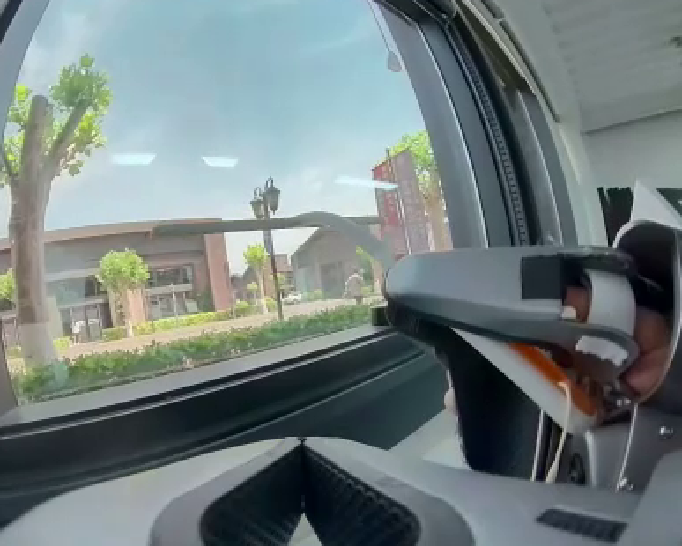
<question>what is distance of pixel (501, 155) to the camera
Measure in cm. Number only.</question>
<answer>55.7</answer>
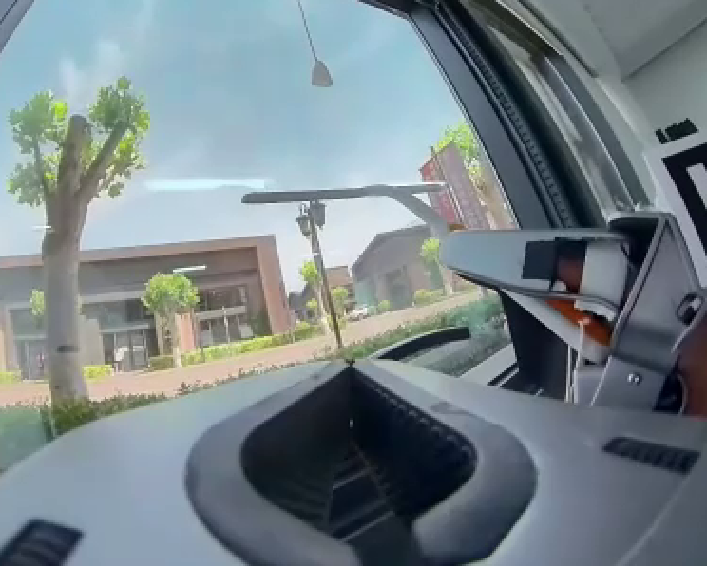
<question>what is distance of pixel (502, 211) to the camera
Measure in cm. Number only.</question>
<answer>47.8</answer>
